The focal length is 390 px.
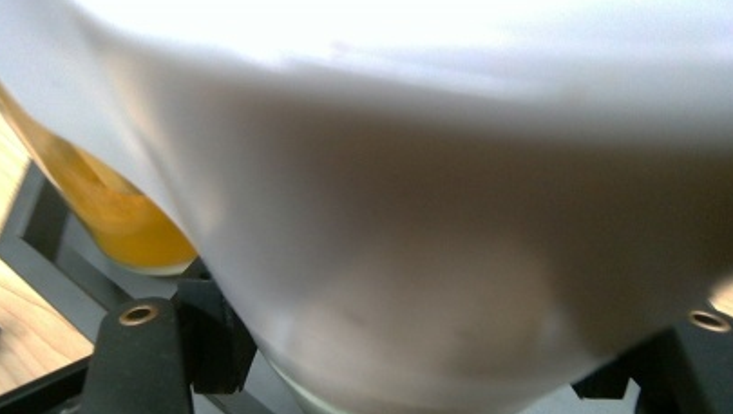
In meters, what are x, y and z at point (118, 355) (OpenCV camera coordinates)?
(-0.036, 0.022, 0.056)

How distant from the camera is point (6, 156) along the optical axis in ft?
1.208

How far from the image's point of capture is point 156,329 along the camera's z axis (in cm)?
6.1

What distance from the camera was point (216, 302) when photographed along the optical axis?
72 millimetres

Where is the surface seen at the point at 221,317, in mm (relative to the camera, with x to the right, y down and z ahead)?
(-27, 20, 72)

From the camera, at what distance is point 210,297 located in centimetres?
7.2

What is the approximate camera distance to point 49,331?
0.273m

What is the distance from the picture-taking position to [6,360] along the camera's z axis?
0.862ft

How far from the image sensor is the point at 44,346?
0.878ft

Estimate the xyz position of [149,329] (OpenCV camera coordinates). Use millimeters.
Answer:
(-34, 19, 61)

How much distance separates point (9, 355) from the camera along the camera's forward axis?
0.867ft

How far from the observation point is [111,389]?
0.169 ft
